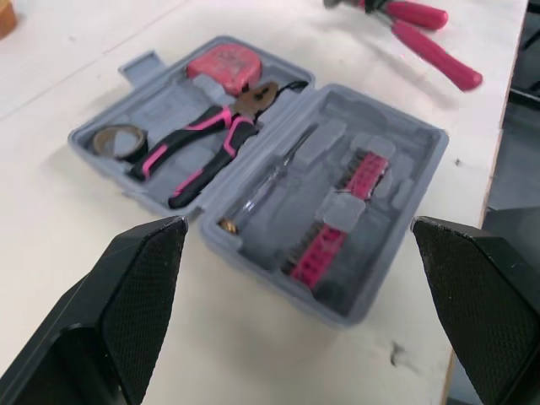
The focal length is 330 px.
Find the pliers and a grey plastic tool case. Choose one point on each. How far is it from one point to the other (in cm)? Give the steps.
Pliers: at (237, 117), depth ≈ 27.6 cm
Grey plastic tool case: at (165, 100), depth ≈ 28.9 cm
Difference in the image plane ≈ 6.7 cm
Depth difference = 28.9 - 27.6 = 1.3 cm
Distance = sqrt(difference in the image plane^2 + depth difference^2) = sqrt(6.7^2 + 1.3^2) = 6.8 cm
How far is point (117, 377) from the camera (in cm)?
6.1
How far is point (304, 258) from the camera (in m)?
0.210
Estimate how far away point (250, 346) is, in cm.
18.9
